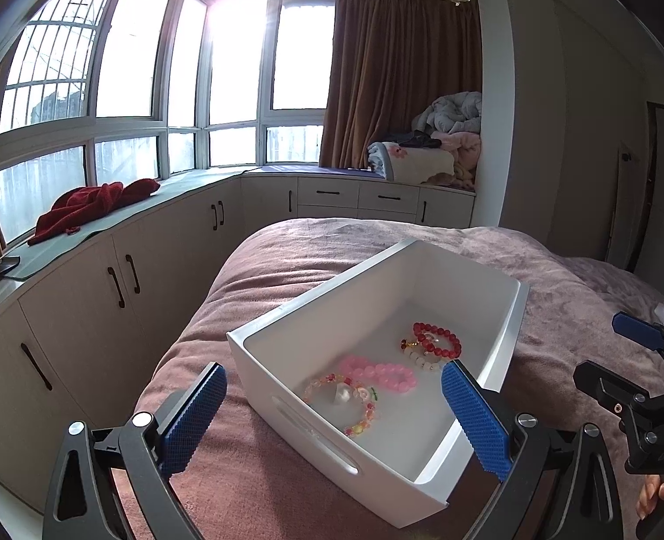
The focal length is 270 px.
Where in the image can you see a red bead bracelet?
(436, 343)

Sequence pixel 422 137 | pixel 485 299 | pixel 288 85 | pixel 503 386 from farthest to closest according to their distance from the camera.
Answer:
1. pixel 288 85
2. pixel 422 137
3. pixel 485 299
4. pixel 503 386

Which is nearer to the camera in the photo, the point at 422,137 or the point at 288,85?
the point at 422,137

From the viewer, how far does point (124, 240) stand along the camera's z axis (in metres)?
0.62

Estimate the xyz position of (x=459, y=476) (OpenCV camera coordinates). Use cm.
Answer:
(6.8, 10.7, 9.9)

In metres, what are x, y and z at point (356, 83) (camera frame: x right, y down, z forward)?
(0.176, -1.362, 1.610)

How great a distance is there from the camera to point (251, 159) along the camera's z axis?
209.0 cm

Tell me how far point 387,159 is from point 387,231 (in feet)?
3.18

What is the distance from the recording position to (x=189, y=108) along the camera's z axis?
170.4 cm

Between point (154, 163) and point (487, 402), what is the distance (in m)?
2.07

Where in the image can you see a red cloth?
(92, 203)

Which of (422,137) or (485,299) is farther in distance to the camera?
(422,137)

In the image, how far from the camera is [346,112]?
172.4 cm

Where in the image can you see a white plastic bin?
[285, 380]

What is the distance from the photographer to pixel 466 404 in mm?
83

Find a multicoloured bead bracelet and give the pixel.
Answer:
(351,402)

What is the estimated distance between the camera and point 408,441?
0.21 meters

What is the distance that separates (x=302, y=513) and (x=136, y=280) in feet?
2.70

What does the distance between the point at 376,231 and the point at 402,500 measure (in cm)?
56.1

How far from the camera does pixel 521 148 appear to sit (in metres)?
1.02

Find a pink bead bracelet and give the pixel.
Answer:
(379, 374)

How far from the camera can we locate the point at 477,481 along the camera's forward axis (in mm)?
158
